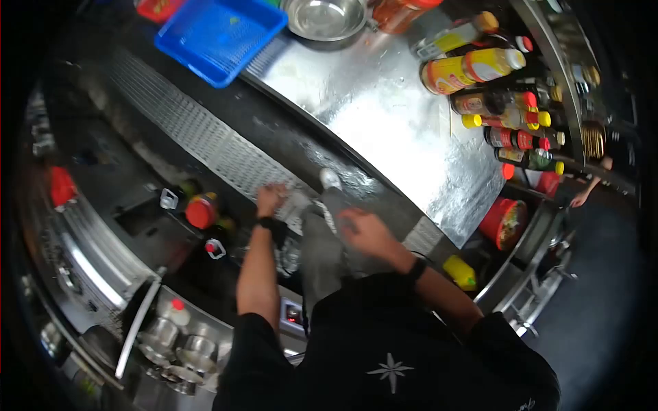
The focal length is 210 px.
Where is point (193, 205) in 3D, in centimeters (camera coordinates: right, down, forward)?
(-71.9, -0.3, 91.8)

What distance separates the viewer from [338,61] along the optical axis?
37.3 cm

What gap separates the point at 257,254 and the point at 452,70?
53.7 cm

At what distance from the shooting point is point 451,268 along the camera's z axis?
155.9 cm

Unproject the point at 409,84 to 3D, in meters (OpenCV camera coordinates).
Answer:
(0.179, -0.285, 0.408)

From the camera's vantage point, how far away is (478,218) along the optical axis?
1.846 feet

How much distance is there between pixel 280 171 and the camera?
1209mm

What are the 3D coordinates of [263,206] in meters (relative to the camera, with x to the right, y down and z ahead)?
(-0.172, 0.001, 0.503)

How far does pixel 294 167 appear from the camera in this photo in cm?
119.6

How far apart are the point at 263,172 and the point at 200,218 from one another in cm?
46.3

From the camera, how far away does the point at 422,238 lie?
1534mm

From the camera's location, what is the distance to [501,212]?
117.1 cm

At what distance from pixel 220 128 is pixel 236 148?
165mm

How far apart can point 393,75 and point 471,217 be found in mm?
467

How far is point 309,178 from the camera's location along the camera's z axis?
1.219 metres

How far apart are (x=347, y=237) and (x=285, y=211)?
97.6 cm

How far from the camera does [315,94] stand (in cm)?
38.6
